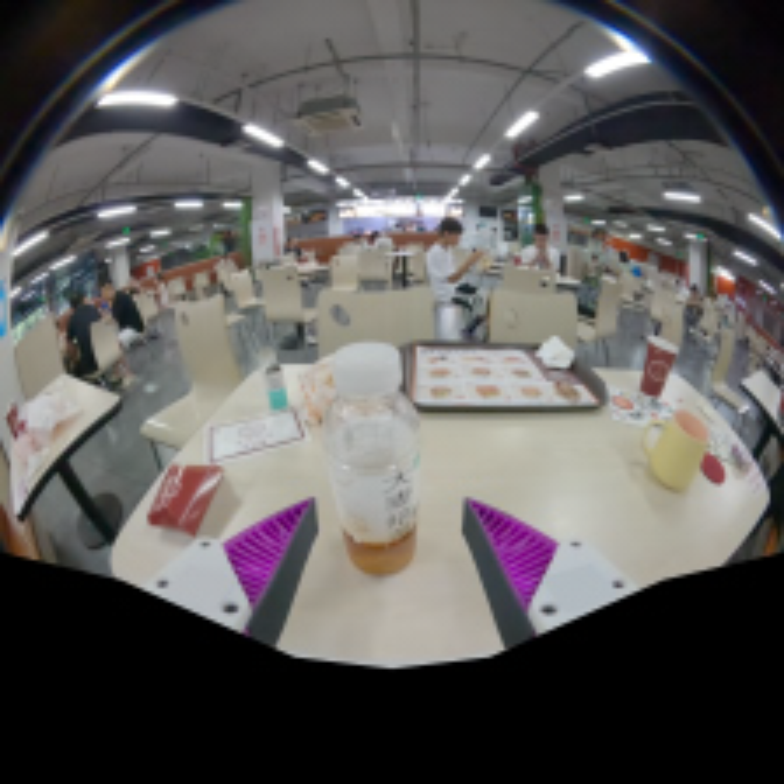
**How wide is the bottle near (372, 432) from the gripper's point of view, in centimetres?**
Just about 5.6 centimetres.

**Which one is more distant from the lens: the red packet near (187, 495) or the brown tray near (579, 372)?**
That would be the brown tray.

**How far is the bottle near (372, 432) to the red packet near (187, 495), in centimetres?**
27.5 centimetres or so.

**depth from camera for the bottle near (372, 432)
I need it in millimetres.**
Maybe 179 millimetres.

